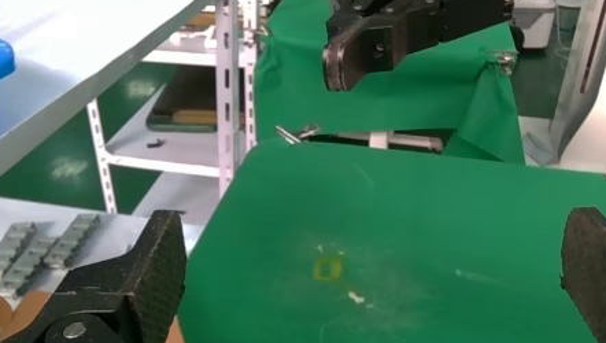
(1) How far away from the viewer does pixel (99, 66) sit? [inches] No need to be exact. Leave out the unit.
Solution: 19
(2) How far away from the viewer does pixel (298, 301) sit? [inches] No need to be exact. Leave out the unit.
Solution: 25
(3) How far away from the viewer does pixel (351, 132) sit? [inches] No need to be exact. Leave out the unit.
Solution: 58
